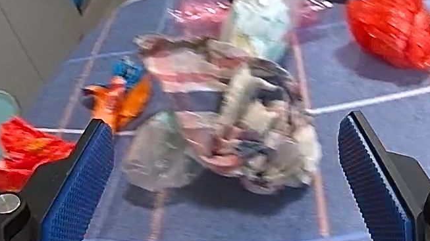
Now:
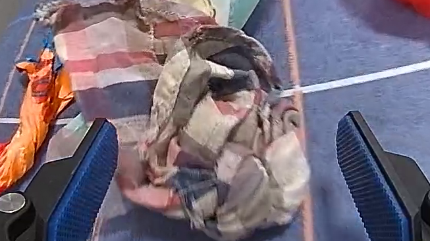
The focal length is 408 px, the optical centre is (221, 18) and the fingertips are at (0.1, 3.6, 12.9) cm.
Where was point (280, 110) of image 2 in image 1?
[301, 113]
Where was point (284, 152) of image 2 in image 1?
[305, 136]
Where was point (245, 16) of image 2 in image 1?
[274, 60]
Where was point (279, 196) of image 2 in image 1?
[304, 162]
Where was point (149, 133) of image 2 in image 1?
[221, 118]
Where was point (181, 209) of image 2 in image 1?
[239, 167]
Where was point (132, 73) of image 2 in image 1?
[204, 86]
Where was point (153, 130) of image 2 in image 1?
[224, 116]
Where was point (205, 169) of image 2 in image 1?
[257, 141]
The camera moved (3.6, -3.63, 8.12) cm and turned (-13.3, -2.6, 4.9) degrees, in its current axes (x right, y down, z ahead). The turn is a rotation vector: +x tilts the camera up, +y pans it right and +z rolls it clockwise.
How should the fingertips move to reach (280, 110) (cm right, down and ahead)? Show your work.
In image 1: (301, 113)
Lens distortion: small
Corrected for the turn = (301, 113) rotated by (13.3, 2.6, -4.9) degrees = (322, 9)
Parallax in y = 9 - 110 = -101 px
Pixels from centre = 9 - 18 = -9 px
Depth = (focal length * move down - pixels from centre * move ahead) / parallax = (408 * (-3.63) - (-9) * 8.12) / (-101) = (-1481.04 - (-73.08)) / (-101) = -1407.96 / (-101) = 13.9 cm
Right of the camera = (x - centre x) * depth / focal length = (280 - 221) * 13.9 / 408 = 2.0 cm
Down from the camera = (y - centre y) * depth / focal length = (110 - 18) * 13.9 / 408 = 3.1 cm
From the fingertips = (right, down, depth) - fingertips = (2.0, 3.1, 13.9) - (0.1, 3.6, 12.9) = (1.9, -0.5, 1.0) cm
Is that point where the fingertips would close? maybe
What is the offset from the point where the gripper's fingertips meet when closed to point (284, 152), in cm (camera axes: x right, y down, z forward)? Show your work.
In image 1: (305, 136)
Lens distortion: small
Corrected for the turn = (305, 136) rotated by (13.3, 2.6, -4.9) degrees = (327, 31)
Parallax in y = 31 - 152 = -121 px
Pixels from centre = 31 - 18 = 13 px
Depth = (focal length * move down - pixels from centre * move ahead) / parallax = (408 * (-3.63) - 13 * 8.12) / (-121) = (-1481.04 - 105.56) / (-121) = -1586.6 / (-121) = 13.1 cm
Right of the camera: about 2.1 cm
Down from the camera: about 4.5 cm
From the fingertips = (right, down, depth) - fingertips = (2.1, 4.5, 13.1) - (0.1, 3.6, 12.9) = (2.0, 0.9, 0.2) cm
Is that point where the fingertips would close? yes
